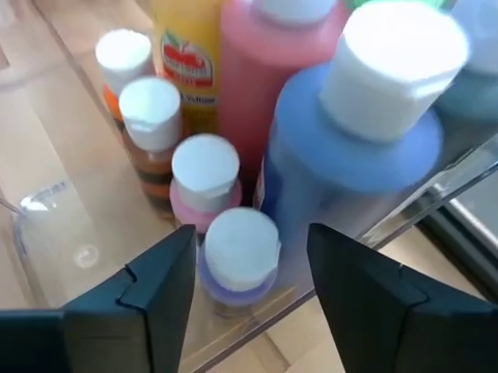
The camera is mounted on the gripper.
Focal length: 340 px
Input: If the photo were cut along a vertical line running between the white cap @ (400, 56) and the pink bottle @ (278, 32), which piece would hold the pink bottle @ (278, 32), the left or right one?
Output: left
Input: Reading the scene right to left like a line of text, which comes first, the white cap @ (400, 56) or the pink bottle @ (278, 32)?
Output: the white cap
